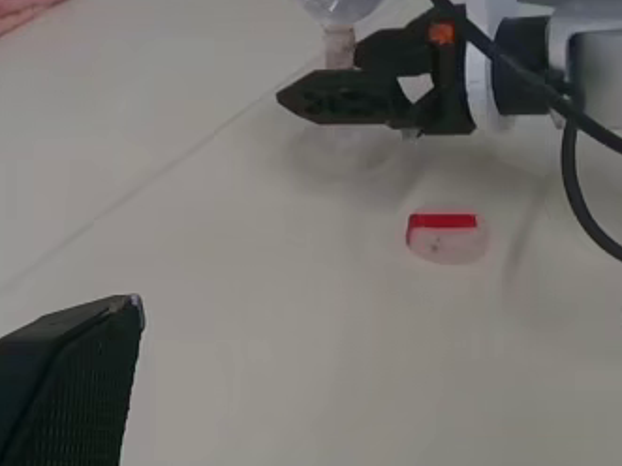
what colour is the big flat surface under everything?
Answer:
off-white
Is the gap between the camera and the point at (553,232) smaller than 80cm? Yes or no?
Answer:
Yes
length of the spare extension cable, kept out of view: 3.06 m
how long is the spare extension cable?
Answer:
3.06 m
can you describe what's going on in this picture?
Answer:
a robot arm with a dark gripper reaches in from the upper right over a pale, mostly bare surface, with a clear object at its jaws. below it lies a small see-through item with a red strip along one edge. a dark ridged piece pokes in at the lower left, probably part of the gripper the camera is on.
Tell me how far into the scene the point at (406,382) sits, measured from the camera. Report lengths in centimetres. No need to be exact.
Answer:
29cm
i need the depth for the point at (401,91)
Report lengths in centimetres. No need to be exact.
Answer:
36cm
Which is farther out, the point at (10,463) or the point at (444,235)?
Answer:
The point at (444,235)
